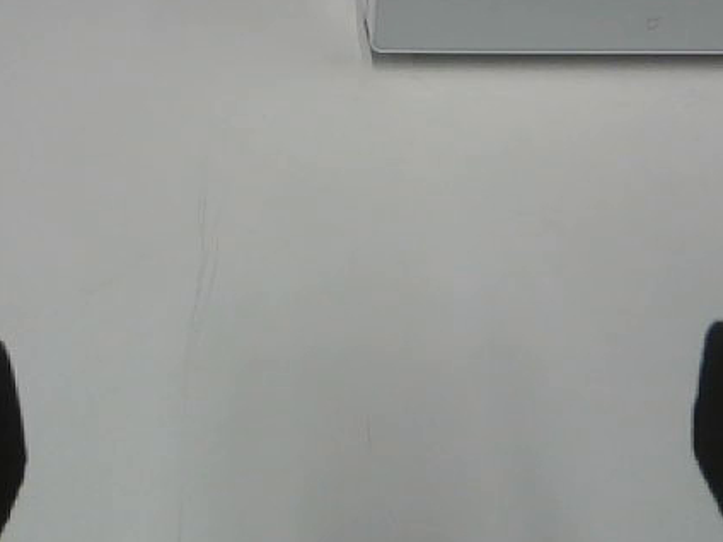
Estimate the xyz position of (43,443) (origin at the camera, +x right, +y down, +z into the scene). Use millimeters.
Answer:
(-140, 75, 384)

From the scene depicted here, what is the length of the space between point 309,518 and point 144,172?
216 mm

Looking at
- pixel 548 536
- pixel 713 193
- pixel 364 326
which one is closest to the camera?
pixel 548 536

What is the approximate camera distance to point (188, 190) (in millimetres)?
468

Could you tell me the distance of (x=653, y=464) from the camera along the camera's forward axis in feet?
1.275

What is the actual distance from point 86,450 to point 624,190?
313 millimetres

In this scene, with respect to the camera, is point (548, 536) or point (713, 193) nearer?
point (548, 536)

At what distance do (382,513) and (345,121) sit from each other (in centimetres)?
23.4

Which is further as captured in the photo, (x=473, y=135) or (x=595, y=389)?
(x=473, y=135)

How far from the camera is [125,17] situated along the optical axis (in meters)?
0.550

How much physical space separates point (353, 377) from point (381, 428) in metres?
0.028

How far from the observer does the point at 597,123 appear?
0.508 metres

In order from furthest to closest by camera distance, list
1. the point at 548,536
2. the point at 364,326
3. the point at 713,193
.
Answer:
the point at 713,193 → the point at 364,326 → the point at 548,536

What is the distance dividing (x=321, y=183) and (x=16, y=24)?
24.1cm

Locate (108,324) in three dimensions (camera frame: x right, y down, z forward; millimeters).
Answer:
(-124, 26, 419)

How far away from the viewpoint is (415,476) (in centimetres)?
38.1

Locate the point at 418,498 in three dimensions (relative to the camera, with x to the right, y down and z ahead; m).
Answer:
(0.025, 0.097, 0.376)

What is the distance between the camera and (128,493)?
37.3cm

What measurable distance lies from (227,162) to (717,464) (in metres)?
0.393

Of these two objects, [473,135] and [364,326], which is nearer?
[364,326]

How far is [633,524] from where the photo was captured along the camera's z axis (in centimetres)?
37.3

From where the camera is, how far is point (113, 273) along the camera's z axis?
435mm

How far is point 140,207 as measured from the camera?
461mm
